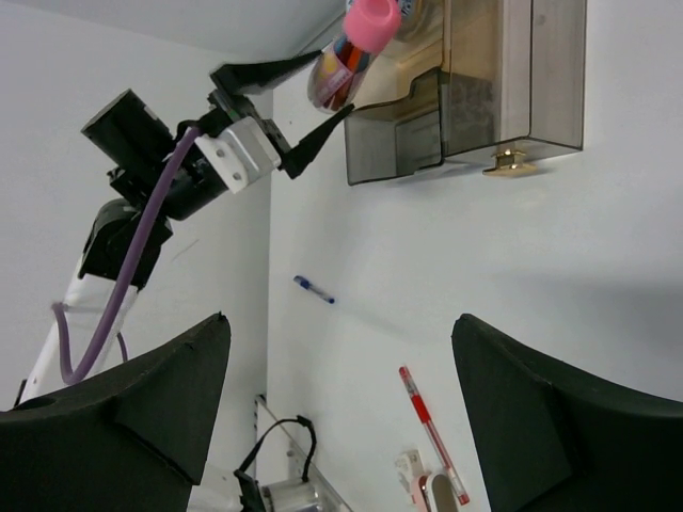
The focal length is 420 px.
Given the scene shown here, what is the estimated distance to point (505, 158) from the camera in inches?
12.41

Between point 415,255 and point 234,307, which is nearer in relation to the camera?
point 415,255

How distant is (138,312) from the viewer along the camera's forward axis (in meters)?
0.88

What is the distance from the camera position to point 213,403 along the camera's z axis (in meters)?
0.13

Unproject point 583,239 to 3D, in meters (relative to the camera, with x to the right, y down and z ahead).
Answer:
(0.169, -0.016, 0.302)

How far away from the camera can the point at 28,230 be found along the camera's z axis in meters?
0.77

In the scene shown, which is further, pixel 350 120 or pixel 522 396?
pixel 350 120

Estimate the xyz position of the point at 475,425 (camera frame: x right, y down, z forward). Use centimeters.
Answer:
(3.8, 4.9, 12.6)

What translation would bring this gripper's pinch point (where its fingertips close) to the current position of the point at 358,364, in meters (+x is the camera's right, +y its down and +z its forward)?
(0.015, 0.121, 0.433)

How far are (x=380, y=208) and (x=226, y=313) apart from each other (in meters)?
0.57

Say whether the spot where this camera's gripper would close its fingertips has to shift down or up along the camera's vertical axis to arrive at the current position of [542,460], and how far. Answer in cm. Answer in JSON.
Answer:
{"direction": "down", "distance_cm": 1.8}

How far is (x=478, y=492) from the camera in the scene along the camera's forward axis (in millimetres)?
390

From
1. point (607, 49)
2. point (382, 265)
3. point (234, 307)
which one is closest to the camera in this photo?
point (607, 49)

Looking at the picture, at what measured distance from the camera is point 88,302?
0.39 meters

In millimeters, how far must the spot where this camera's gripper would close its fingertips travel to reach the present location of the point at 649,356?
229

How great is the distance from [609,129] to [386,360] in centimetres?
34.5

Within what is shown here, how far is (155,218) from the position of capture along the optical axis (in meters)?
0.36

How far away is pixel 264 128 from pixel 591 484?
0.38 metres

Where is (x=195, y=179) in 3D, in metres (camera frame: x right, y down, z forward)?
(-0.138, -0.074, 0.378)

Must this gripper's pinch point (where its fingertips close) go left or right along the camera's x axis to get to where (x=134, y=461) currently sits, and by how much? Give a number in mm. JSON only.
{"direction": "left", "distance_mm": 39}

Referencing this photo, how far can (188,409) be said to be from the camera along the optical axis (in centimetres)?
10.7

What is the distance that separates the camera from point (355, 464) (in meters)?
0.59

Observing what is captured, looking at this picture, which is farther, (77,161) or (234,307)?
(234,307)

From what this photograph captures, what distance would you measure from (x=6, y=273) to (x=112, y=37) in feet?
1.60

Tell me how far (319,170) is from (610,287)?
0.50m

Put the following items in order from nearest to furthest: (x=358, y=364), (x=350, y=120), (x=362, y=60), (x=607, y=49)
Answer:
(x=607, y=49), (x=362, y=60), (x=350, y=120), (x=358, y=364)

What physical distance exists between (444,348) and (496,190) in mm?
167
